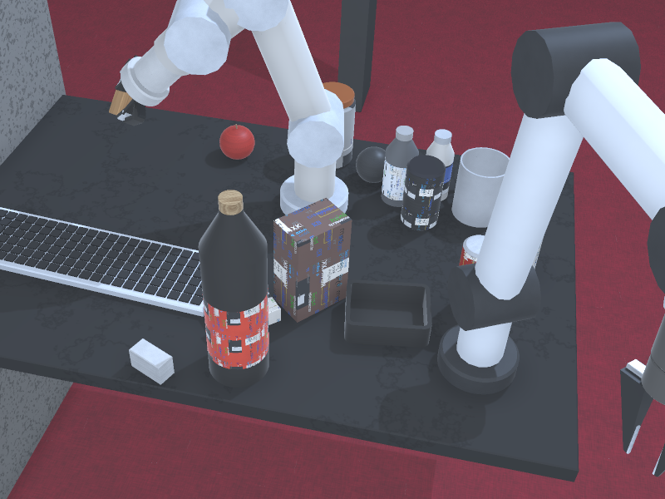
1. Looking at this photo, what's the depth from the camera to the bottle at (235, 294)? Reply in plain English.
It's about 1.06 metres away.
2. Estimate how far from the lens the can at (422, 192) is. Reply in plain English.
1.40 metres or so.
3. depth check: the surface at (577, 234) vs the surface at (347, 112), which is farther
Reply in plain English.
The surface at (577, 234) sits farther back.
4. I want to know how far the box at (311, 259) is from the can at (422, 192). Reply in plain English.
Just about 0.28 metres.
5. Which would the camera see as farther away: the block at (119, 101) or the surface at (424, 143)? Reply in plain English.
I'd go with the surface at (424, 143).
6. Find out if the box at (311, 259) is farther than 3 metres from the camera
nope
